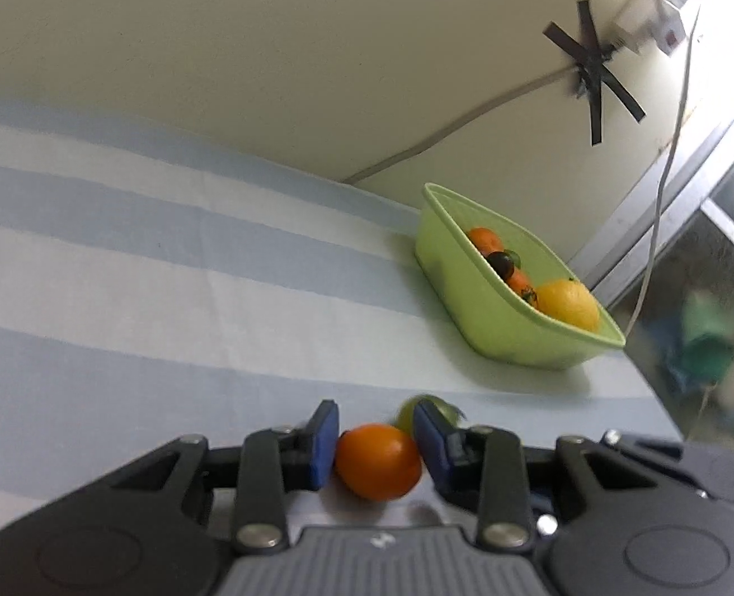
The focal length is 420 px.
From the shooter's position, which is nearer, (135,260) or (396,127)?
(135,260)

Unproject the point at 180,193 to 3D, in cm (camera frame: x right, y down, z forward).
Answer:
(-12.2, -6.9, 24.8)

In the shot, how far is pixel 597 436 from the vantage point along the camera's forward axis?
27.8 cm

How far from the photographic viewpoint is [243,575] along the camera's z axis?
5.0cm

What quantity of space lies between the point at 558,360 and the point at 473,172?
259mm

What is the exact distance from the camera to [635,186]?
1.865ft

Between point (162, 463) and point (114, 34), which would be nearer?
point (162, 463)

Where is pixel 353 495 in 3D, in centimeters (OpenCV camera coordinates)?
(-0.6, 7.7, 15.0)

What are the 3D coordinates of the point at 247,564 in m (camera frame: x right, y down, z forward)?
(-0.019, 0.040, 0.053)

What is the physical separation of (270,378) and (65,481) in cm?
9.9

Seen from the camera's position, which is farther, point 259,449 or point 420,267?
point 420,267

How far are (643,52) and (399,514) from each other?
1.905 feet

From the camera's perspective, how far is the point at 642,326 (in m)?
0.60

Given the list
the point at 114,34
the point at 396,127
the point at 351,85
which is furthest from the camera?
the point at 396,127

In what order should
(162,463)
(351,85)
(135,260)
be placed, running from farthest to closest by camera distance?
(351,85) > (135,260) > (162,463)

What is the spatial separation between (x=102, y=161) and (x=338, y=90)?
215 mm

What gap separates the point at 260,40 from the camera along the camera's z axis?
292 millimetres

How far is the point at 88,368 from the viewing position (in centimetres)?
13.1

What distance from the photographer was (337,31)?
1.003 ft

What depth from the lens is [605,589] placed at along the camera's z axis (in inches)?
1.63

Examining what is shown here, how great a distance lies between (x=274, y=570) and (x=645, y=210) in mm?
708

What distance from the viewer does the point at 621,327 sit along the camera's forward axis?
2.076ft

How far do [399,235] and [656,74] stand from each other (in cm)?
45.0
